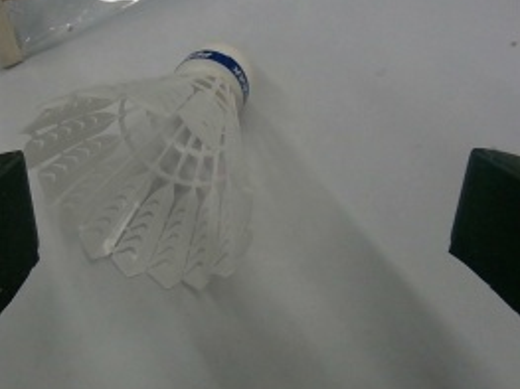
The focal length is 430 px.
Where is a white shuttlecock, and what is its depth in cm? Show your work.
Pixel: (133, 149)
Edges: (59, 217), (243, 154)
Size in pixels = sqrt((243 - 59)**2 + (217 - 154)**2) = 194 px
Actual size ~ 6.5 cm
Distance = focal length * actual size / size in pixels = 430 * 6.5 / 194 = 14.4 cm
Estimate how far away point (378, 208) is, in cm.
13.2
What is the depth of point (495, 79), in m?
0.153
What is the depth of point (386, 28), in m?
0.173
